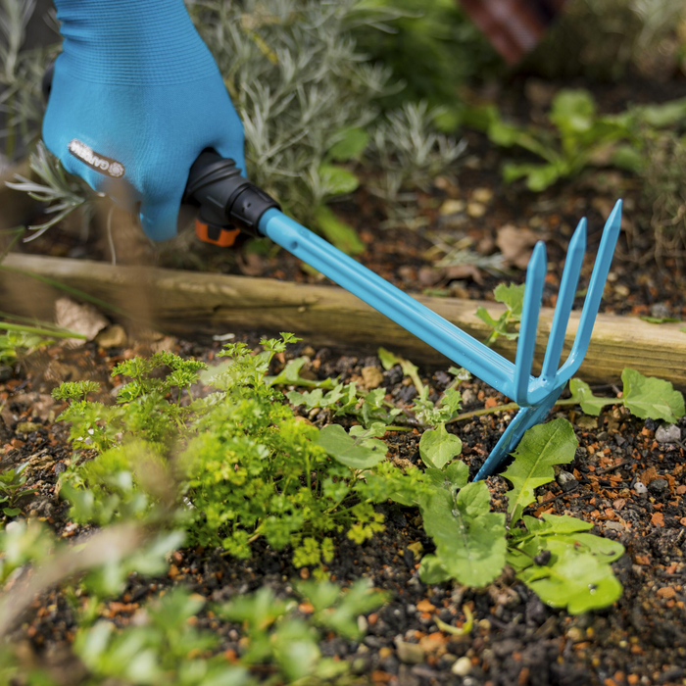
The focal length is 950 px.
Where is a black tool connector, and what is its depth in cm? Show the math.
Location: (226, 194)
Endpoints: (192, 167), (259, 220)
Size in the image = sqrt((259 - 192)^2 + (220 - 167)^2) = 85 px
True size: about 5.5 cm
Distance = focal length * true size / size in the image = 950 * 5.5 / 85 = 61.5 cm
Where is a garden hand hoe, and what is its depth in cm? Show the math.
Location: (410, 314)
Endpoints: (186, 190), (580, 361)
Size in the image = sqrt((580 - 186)^2 + (361 - 190)^2) = 430 px
True size: about 25.3 cm
Distance = focal length * true size / size in the image = 950 * 25.3 / 430 = 55.9 cm
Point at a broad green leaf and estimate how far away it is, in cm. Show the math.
Location: (538, 462)
Endpoints: (508, 511), (565, 419)
Size in the image = sqrt((565 - 508)^2 + (511 - 419)^2) = 108 px
True size: about 6.4 cm
Distance = focal length * true size / size in the image = 950 * 6.4 / 108 = 56.3 cm
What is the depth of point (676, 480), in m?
0.58
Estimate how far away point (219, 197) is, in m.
0.60
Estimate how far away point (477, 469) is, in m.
0.58
